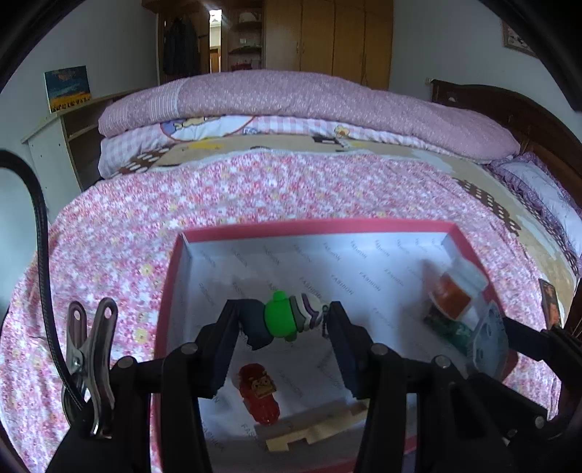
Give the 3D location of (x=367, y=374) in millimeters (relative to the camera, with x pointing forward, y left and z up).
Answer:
(69, -32, -47)

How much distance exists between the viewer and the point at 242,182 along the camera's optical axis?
0.992 feet

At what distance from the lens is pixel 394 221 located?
189mm

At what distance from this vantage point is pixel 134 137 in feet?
1.63

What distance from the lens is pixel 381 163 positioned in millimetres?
414

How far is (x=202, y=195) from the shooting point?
0.28 m

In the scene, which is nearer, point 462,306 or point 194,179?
point 462,306

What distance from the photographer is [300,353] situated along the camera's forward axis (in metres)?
0.14

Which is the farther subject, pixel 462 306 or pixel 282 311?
pixel 462 306

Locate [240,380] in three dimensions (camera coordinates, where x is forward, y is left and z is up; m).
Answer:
(0.116, 0.025, -0.079)

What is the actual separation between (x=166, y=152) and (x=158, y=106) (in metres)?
0.16

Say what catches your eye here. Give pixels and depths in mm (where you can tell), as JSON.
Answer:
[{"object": "headboard", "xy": [520, 120]}, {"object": "green tube", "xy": [446, 328], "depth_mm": 140}, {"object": "shelf", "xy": [57, 146]}, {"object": "pink-rimmed white box", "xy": [320, 226], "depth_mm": 184}]

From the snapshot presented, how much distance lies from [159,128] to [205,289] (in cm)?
58.8

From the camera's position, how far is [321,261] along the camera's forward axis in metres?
0.19

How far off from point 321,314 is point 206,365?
62 mm

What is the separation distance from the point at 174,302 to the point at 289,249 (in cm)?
10.5

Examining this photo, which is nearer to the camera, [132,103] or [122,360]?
[122,360]

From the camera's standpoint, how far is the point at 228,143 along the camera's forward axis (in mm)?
514
